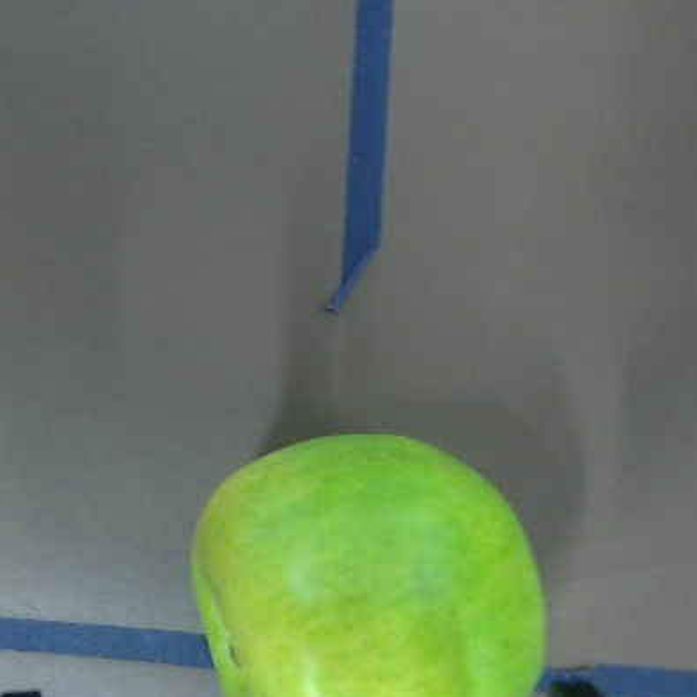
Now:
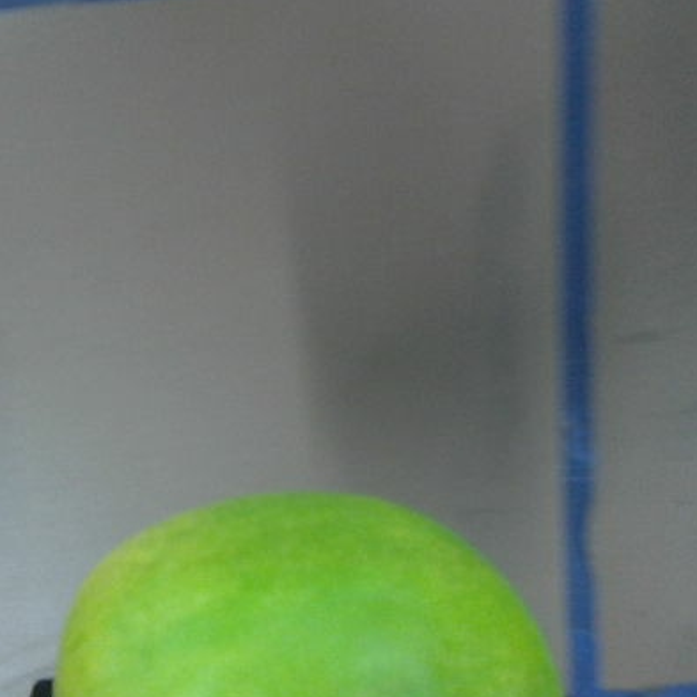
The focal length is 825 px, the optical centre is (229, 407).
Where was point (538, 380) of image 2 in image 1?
out of view
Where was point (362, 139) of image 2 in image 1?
out of view
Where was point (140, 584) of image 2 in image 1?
moved
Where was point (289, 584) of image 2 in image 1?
moved
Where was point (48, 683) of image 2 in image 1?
on the gripper
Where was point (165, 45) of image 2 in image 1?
out of view
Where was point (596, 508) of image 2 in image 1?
out of view
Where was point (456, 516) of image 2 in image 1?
out of view
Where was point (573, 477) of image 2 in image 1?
out of view
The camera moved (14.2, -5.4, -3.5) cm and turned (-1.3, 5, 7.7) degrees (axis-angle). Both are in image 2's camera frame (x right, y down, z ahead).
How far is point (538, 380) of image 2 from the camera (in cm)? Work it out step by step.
In image 1: out of view, so can't triangulate
Estimated depth ≈ 25.7 cm
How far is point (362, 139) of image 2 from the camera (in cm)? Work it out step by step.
In image 1: out of view, so can't triangulate
Estimated depth ≈ 24.9 cm
